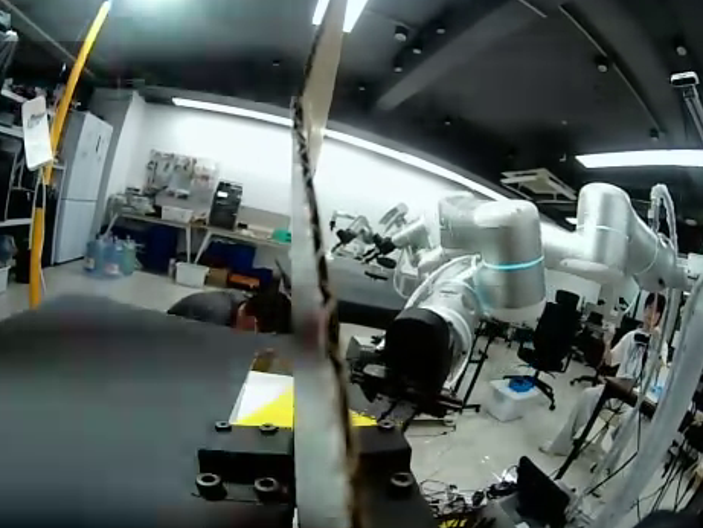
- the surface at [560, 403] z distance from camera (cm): 268.2
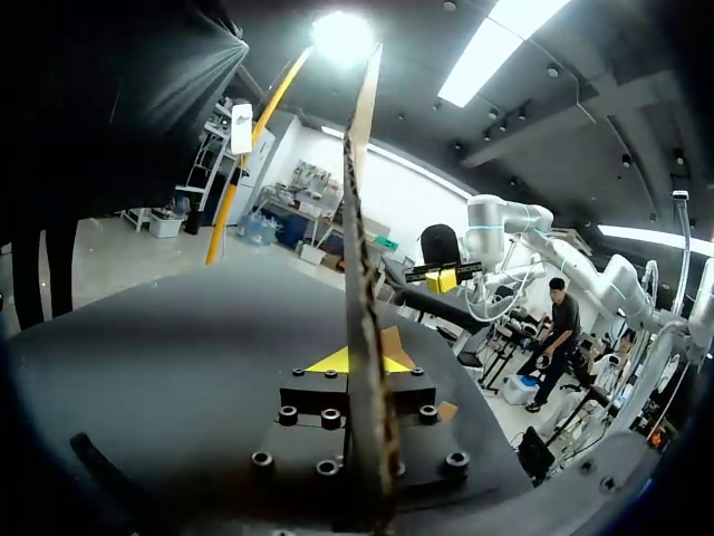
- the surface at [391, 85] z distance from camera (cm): 291.9
